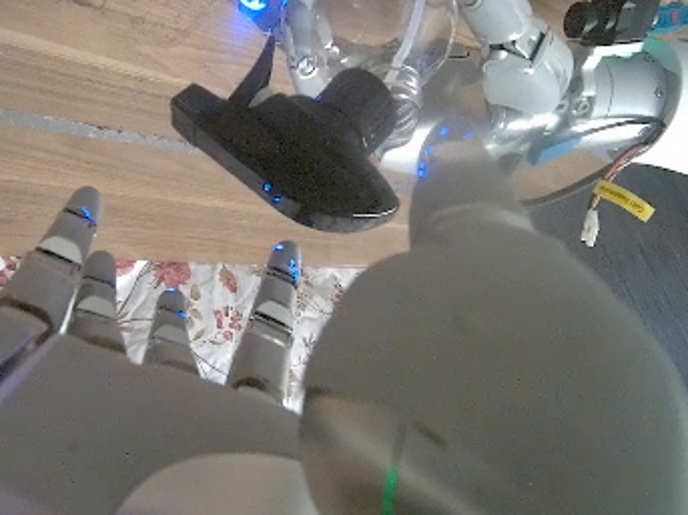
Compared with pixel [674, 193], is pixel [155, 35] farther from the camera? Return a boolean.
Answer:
false
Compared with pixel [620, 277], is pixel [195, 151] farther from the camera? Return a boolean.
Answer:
false
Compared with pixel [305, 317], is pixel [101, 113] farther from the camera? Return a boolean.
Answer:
false
